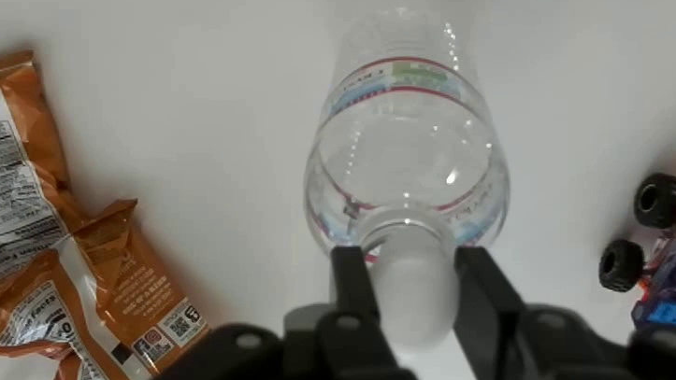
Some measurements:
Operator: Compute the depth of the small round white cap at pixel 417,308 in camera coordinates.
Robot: 16.4 cm
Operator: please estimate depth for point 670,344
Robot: 12.2 cm
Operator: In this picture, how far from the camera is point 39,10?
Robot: 34.6 cm
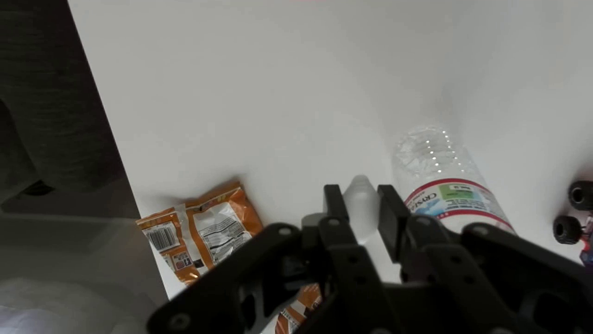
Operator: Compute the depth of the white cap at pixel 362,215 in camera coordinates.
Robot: 16.5 cm
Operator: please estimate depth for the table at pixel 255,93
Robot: 32.1 cm
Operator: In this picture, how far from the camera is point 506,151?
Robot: 31.0 cm
